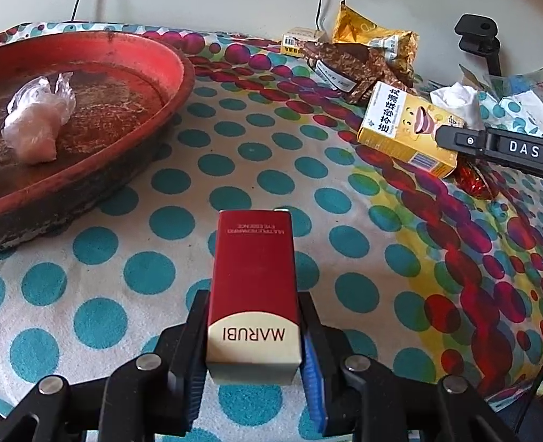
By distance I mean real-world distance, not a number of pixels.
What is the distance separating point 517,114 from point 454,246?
39.6 centimetres

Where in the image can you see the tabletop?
(160, 185)

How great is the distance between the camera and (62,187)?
4.79 inches

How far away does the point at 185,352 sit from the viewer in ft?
0.27

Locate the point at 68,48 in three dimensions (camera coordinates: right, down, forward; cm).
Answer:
(-23.7, -20.2, 29.2)

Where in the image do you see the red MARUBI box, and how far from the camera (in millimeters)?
[253, 290], 104 millimeters

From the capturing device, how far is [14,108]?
0.559 ft

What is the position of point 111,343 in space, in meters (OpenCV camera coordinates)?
(-0.064, 0.050, 0.116)

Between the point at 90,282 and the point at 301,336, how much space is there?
9.9 centimetres

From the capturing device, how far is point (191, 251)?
158 millimetres

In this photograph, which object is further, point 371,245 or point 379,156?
point 379,156

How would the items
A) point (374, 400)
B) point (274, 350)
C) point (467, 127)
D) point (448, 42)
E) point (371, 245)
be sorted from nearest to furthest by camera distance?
point (374, 400)
point (274, 350)
point (371, 245)
point (467, 127)
point (448, 42)

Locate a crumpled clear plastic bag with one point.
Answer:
[38,120]

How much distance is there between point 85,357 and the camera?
0.11 metres

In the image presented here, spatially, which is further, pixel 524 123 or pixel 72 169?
pixel 524 123

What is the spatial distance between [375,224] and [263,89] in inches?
7.66

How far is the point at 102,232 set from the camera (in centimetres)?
15.4

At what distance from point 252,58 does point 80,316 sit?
347mm

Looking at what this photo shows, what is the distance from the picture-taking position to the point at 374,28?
35.0 centimetres

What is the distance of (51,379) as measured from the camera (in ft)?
0.20
